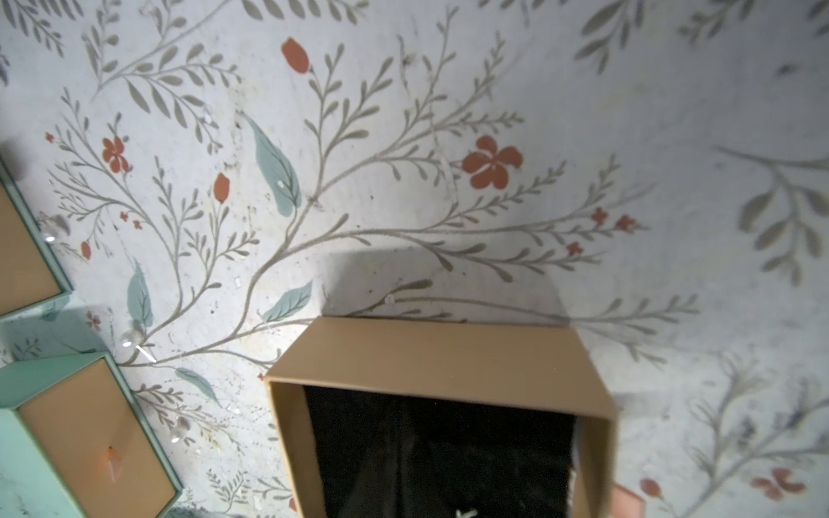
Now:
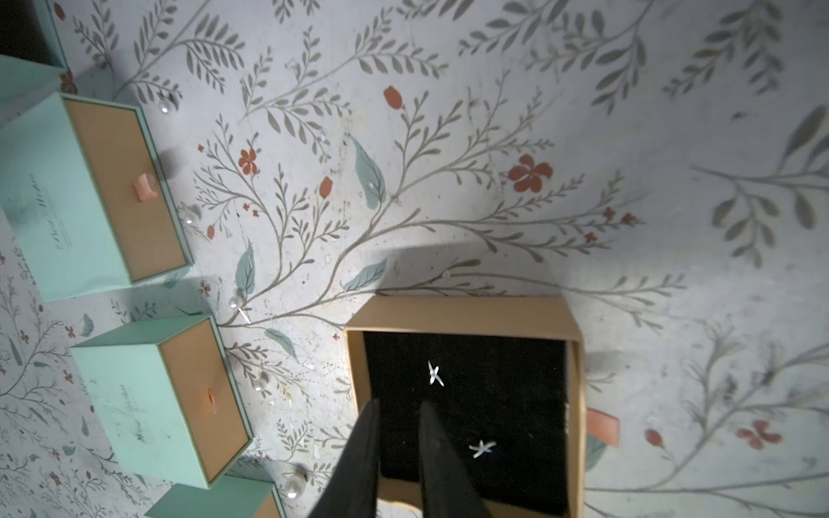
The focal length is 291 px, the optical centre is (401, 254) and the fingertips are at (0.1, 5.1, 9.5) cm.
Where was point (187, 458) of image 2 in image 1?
out of view
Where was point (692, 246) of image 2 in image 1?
[710, 257]
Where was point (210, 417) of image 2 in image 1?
[108, 486]
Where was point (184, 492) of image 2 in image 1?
out of view
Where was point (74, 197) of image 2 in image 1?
out of view
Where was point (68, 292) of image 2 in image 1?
out of view
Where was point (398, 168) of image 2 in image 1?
[313, 160]
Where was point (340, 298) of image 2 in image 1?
[260, 330]
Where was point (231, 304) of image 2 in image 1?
[124, 342]
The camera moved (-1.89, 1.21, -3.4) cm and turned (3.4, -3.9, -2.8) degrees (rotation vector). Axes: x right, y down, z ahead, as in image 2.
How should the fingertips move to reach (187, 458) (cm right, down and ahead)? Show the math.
Same point in image 1: out of view, so can't triangulate
Estimated depth ≈ 17.3 cm
Right of the camera ≈ -12.8 cm
Down from the camera ≈ 11.4 cm
From the fingertips = (right, down, depth) - fingertips = (-12.8, 11.4, 17.3) - (0.1, 5.1, 9.5) = (-12.9, 6.3, 7.8) cm
Between the fingers? no
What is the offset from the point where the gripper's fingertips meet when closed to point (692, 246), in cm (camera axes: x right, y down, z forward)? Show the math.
Same point in image 1: (710, 257)
Lens distortion: small
Corrected for the turn = (710, 257) rotated by (-3.4, 3.9, 2.8) degrees = (756, 292)
Disparity in x = 756 - 692 = 64 px
Pixels from centre = 756 - 401 = 355 px
Depth = (focal length × move right - pixels from centre × move ahead) / disparity = (291 × (-1.89) - 355 × (-3.4)) / 64 = (-549.99 - (-1207)) / 64 = 657.01 / 64 = 10.3 cm
Right of the camera = (x - centre x) × depth / focal length = (692 - 401) × 10.3 / 291 = 10.3 cm
Down from the camera = (y - centre y) × depth / focal length = (246 - 254) × 10.3 / 291 = -0.3 cm
From the fingertips = (right, down, depth) - fingertips = (10.3, -0.3, 10.3) - (0.1, 5.1, 9.5) = (10.2, -5.4, 0.8) cm
Between the fingers? no
